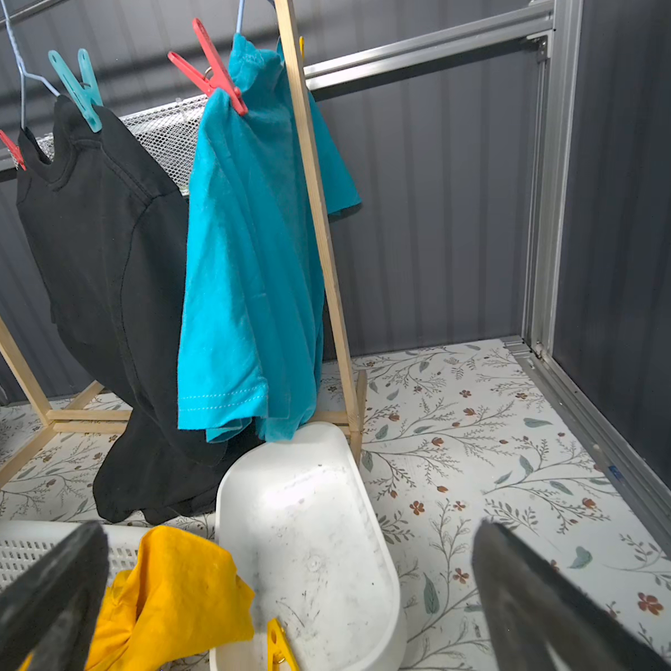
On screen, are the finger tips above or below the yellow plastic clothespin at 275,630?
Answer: Above
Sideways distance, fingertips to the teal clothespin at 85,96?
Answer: Left: 18 cm
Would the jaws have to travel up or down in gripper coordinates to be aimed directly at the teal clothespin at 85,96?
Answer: Up
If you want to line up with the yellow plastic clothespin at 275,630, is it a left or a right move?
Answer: Left
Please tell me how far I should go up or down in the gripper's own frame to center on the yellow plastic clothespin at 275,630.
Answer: Down: 30 cm
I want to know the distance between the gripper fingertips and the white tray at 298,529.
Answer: 39 cm
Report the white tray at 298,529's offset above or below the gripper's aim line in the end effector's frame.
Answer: Down: 31 cm
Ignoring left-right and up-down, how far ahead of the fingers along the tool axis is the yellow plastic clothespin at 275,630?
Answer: 13 cm
